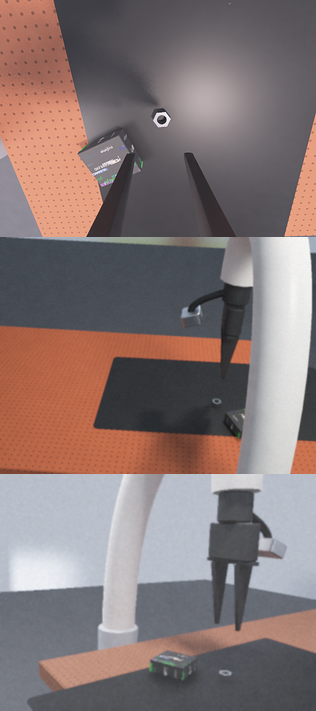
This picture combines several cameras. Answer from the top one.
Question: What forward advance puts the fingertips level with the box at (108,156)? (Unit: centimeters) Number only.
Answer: 6.6

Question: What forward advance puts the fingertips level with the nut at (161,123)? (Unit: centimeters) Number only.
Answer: 8.2

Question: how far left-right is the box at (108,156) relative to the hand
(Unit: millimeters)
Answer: left by 65

